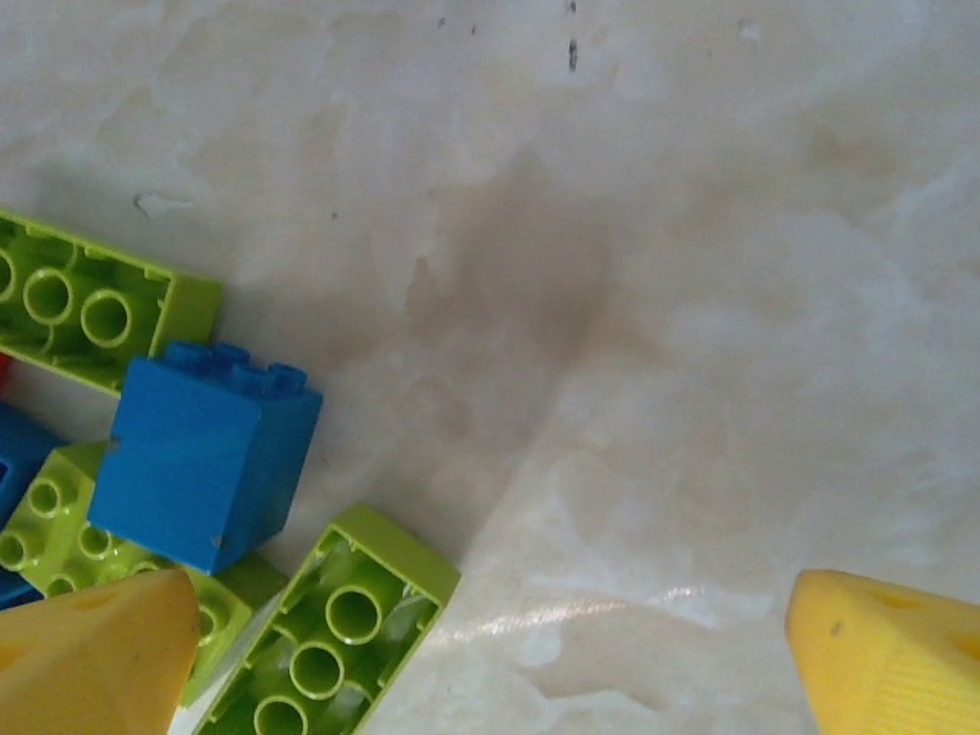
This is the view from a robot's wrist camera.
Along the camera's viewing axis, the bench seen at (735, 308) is 5.5 inches out.
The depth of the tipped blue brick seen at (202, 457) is 5.0 inches.
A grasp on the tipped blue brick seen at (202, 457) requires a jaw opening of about 1.7 inches.
